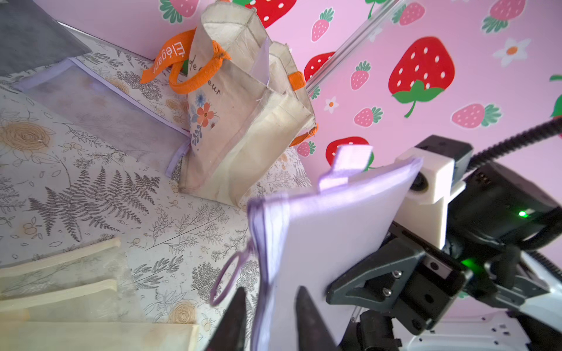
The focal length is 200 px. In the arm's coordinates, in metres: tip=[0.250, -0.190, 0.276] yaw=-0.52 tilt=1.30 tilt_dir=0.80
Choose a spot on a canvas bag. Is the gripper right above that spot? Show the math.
Canvas bag: at (248, 116)
Going straight down, the gripper lands at: (129, 342)
Offset right in the image ≈ 0.008 m
Offset up in the image ≈ 0.244 m
Image right, in the arm's axes = (cos(yaw), sin(yaw)) = (cos(-0.52), sin(-0.52)) = (0.868, -0.497)
Image up, in the arm's axes = (-sin(yaw), cos(yaw)) = (0.497, 0.868)
Move = offset right × image right + offset up × image up = 0.008 × (0.868, -0.497) + 0.244 × (0.497, 0.868) = (0.128, 0.208) m
New position = tip + move = (0.250, -0.190) + (0.128, 0.208) = (0.378, 0.018) m
Distance to move = √(0.128² + 0.208²) = 0.244 m
Lined up (within 0.02 m)? 0.244 ≥ 0.02, so no
